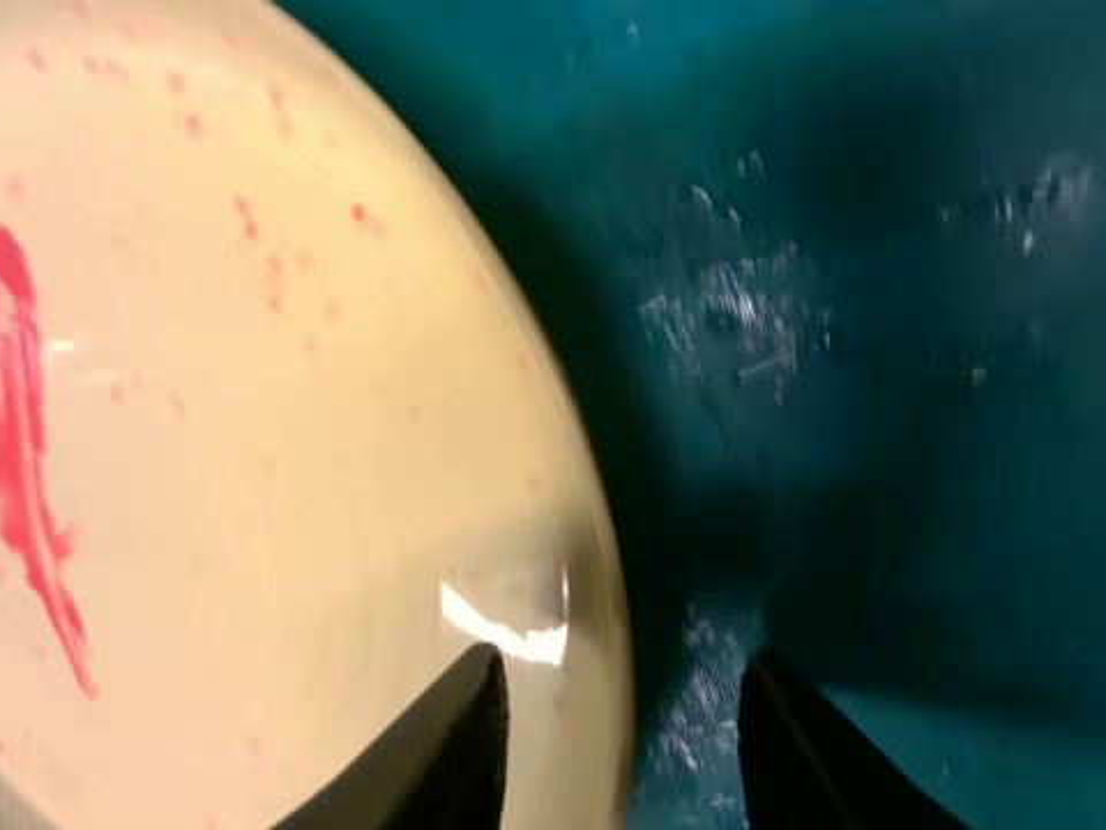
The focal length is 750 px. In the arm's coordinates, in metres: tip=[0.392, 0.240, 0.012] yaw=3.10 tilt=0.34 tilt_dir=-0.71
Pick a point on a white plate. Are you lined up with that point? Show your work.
White plate: at (321, 508)
Where the gripper would land: (631, 660)
Offset right in the image ≈ -0.048 m
Offset up in the image ≈ 0.016 m
Image right, in the arm's axes = (cos(yaw), sin(yaw)) = (cos(3.10), sin(3.10)) = (-0.999, 0.042)
Image up, in the arm's axes = (-sin(yaw), cos(yaw)) = (-0.042, -0.999)
Move = offset right × image right + offset up × image up = -0.048 × (-0.999, 0.042) + 0.016 × (-0.042, -0.999) = (0.047, -0.018) m
Target = tip + move = (0.392, 0.240) + (0.047, -0.018) = (0.439, 0.222) m
Length of the move = √(0.047² + (-0.018)²) = 0.050 m
Lined up (within 0.02 m)? 0.050 ≥ 0.02, so no
